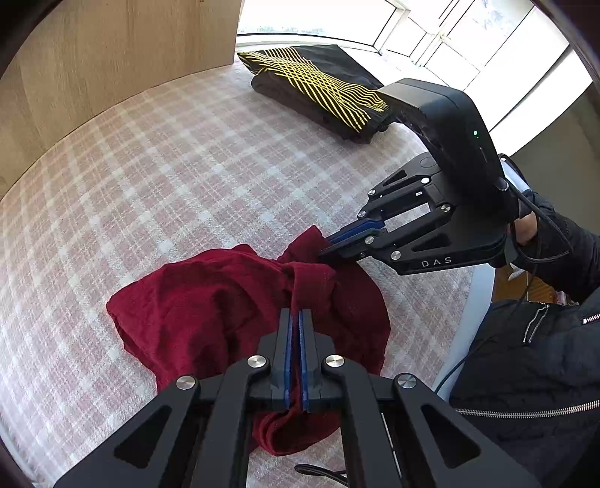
which one is more distant the point at (111, 270) or the point at (474, 233) the point at (111, 270)
In this picture, how far from the camera is the point at (339, 104)? Round it. 27 centimeters
Find the distance between the point at (220, 331) and the camera. Round it. 14 centimeters
nearer the camera? the point at (293, 88) or the point at (421, 253) the point at (421, 253)
What's the depth to the point at (422, 268)? Round it. 13 centimeters
How far from the point at (474, 233) is the point at (293, 88)? Round it. 31 centimeters
